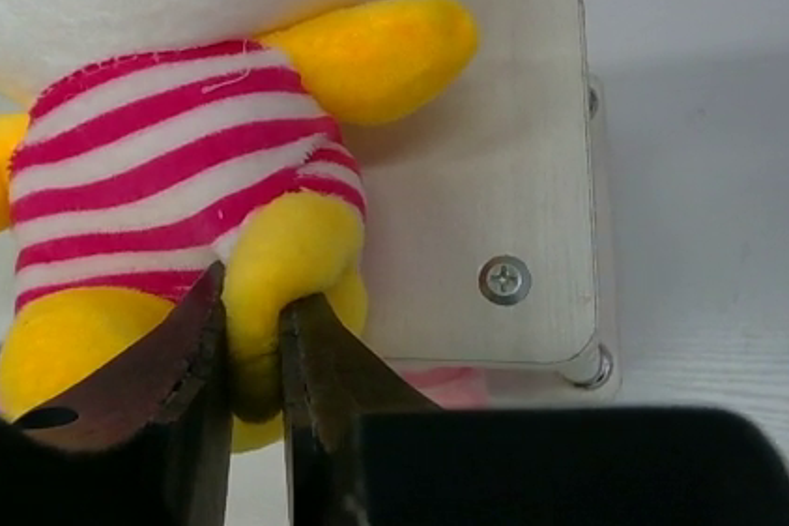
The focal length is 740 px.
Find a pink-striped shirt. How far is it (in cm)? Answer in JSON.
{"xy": [146, 156], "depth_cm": 14.7}
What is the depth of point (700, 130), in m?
0.49
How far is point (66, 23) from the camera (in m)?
0.15
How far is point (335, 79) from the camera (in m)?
0.16
